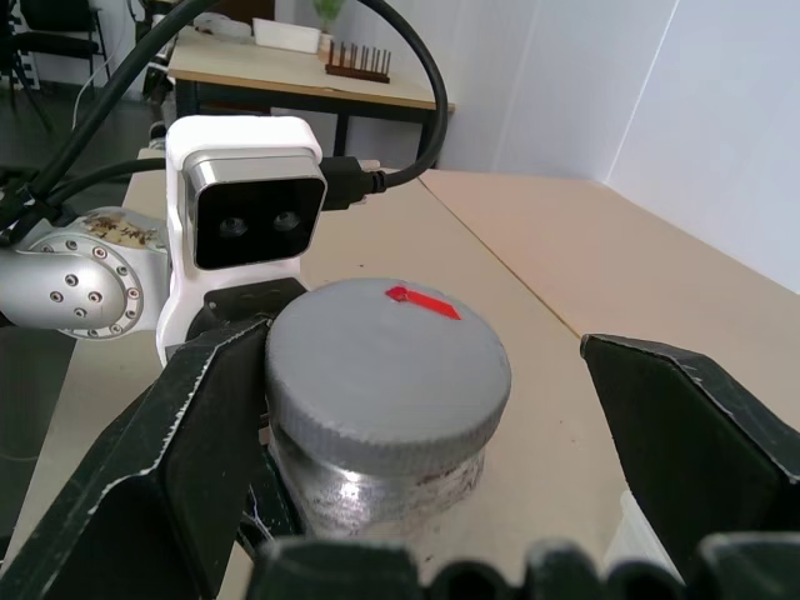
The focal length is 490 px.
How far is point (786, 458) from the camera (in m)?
0.058
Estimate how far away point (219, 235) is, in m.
0.150
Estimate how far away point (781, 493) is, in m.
0.056
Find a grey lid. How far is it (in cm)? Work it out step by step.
Pixel: (384, 386)
Edge pixels: (266, 376), (510, 376)
Span in pixels = 510 - 266 = 244 px
Real span ≈ 4.4 cm
Depth = focal length · real span / span in pixels = 490 · 4.4 / 244 = 8.8 cm
